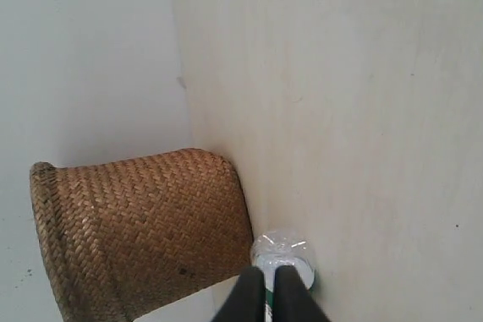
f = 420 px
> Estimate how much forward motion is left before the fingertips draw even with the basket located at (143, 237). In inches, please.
13.2
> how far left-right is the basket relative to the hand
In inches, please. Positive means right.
-5.6
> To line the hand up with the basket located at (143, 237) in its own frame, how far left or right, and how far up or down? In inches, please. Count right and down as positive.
[-5.6, 6.2]
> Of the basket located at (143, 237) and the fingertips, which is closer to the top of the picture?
the basket located at (143, 237)
